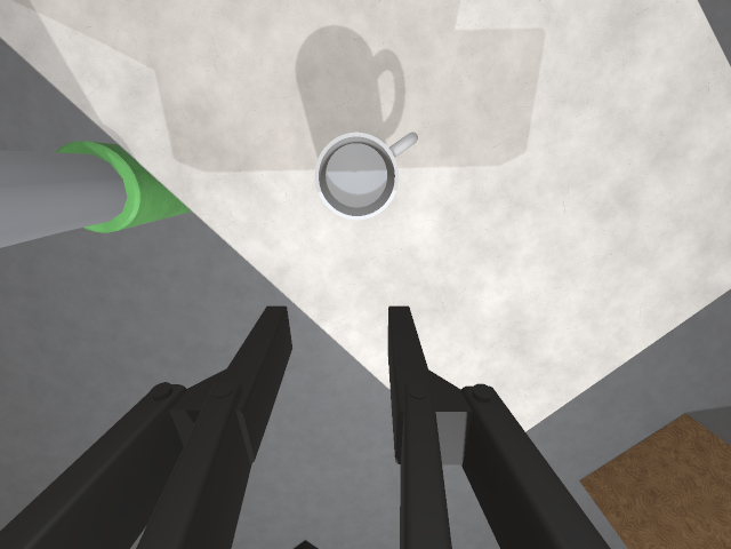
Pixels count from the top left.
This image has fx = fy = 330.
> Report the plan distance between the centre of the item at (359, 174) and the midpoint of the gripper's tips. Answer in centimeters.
4.9 cm.
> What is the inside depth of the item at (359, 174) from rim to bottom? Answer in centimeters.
6.5 cm.
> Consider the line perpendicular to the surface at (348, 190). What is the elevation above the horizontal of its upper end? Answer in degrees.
90°.
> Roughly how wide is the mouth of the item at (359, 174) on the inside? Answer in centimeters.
6.6 cm.
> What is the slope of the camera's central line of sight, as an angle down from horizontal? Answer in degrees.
72°.
